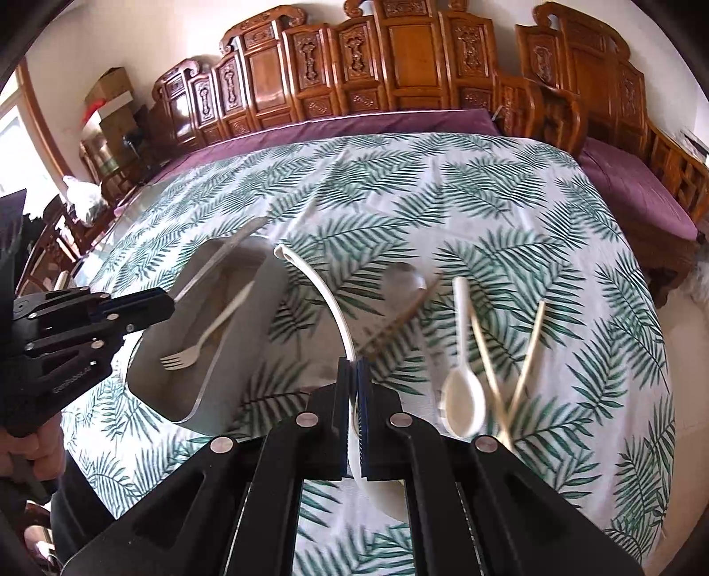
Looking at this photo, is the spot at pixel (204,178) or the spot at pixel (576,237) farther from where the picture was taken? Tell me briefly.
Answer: The spot at pixel (204,178) is deeper.
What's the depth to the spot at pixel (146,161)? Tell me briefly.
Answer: The camera is 49.1 inches from the spot at pixel (146,161).
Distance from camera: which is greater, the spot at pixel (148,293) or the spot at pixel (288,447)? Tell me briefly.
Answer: The spot at pixel (148,293), it's more distant.
